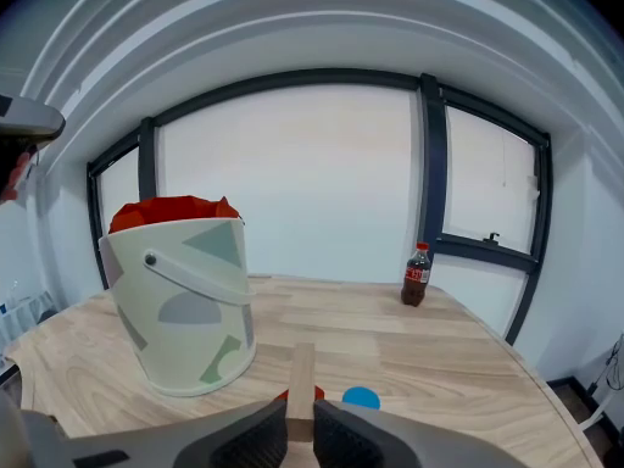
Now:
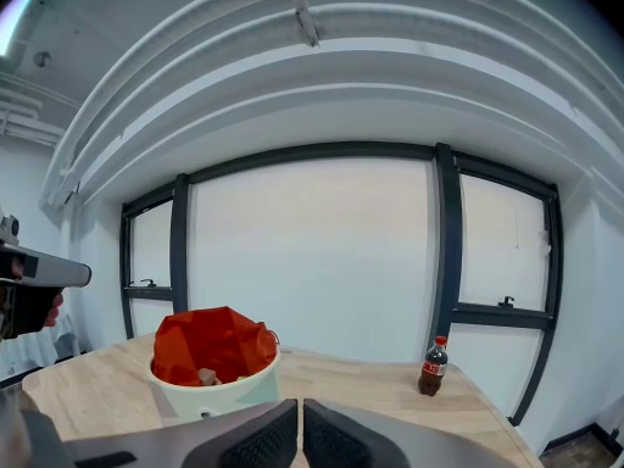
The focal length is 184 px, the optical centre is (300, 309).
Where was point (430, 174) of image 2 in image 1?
[414, 105]
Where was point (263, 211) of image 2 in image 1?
[236, 143]
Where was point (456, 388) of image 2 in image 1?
[441, 302]
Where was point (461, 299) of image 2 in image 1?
[445, 230]
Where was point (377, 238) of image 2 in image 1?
[357, 165]
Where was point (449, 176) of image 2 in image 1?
[434, 106]
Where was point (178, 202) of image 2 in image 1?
[145, 148]
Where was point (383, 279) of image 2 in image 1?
[364, 208]
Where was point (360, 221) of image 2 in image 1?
[339, 148]
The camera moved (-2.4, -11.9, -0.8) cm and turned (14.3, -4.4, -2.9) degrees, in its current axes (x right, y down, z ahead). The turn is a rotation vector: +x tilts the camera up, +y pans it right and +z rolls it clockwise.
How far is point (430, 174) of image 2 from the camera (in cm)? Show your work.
Match in image 1: (414, 105)
Lens distortion: too large to triangulate
Depth ~ 75.4 cm
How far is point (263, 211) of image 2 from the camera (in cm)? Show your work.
Match in image 1: (236, 143)
Lens distortion: too large to triangulate
Depth ~ 102.4 cm
